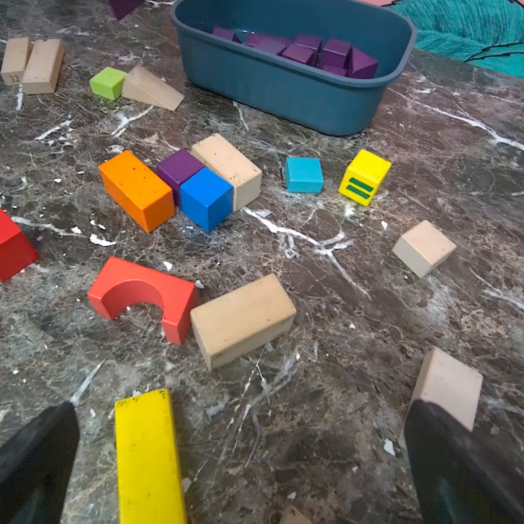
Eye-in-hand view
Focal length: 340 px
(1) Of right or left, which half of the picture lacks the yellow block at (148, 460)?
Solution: Right
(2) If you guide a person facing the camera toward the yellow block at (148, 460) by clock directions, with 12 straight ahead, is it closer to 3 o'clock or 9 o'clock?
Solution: 3 o'clock
